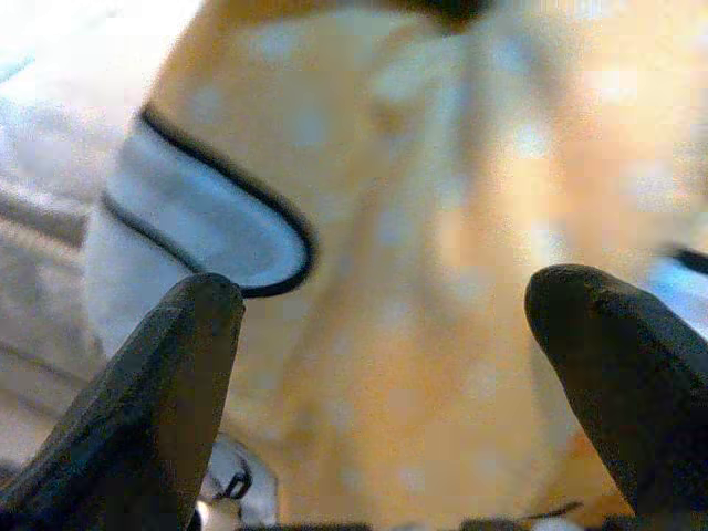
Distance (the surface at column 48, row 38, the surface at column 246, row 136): 11 cm
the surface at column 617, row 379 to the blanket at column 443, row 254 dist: 6 cm
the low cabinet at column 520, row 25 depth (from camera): Not in frame
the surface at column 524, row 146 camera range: 13 cm
